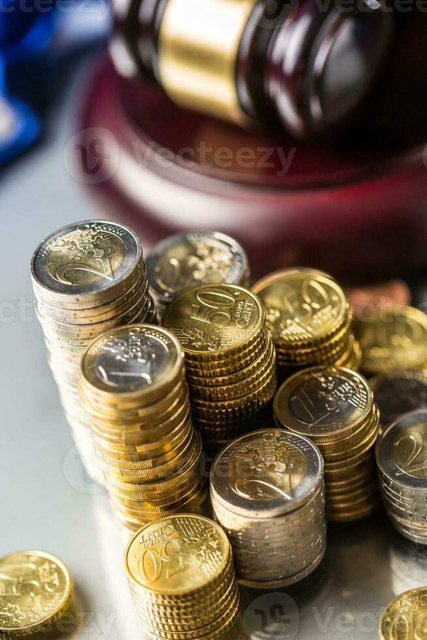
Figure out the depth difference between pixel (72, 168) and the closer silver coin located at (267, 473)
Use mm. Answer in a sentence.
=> Depth-wise, pixel (72, 168) exceeds the silver coin located at (267, 473) by 149 millimetres.
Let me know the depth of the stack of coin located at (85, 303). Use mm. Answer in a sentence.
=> In camera coordinates, the stack of coin located at (85, 303) has a depth of 311 millimetres.
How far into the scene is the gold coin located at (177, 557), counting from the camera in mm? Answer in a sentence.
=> The photo places the gold coin located at (177, 557) at a depth of 307 millimetres.
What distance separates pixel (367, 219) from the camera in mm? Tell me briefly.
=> The camera sees pixel (367, 219) at a depth of 397 millimetres.
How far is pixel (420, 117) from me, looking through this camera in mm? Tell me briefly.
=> Pixel (420, 117) lies at roughly 407 millimetres from the camera.
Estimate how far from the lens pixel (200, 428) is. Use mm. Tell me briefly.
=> The camera's distance to pixel (200, 428) comes out to 330 millimetres.
